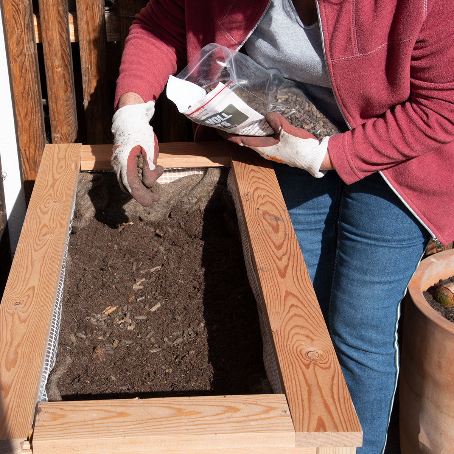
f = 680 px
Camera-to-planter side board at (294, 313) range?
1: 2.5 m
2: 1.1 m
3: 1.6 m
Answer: 2
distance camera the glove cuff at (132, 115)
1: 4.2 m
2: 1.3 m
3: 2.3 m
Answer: 2
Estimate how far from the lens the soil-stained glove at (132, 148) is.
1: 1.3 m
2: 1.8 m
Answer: 1
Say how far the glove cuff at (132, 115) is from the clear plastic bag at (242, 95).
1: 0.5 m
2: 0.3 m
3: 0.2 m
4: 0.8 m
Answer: 3
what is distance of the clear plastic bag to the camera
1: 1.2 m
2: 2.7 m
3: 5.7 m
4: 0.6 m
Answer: 1
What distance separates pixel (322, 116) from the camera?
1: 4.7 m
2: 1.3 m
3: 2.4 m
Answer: 2
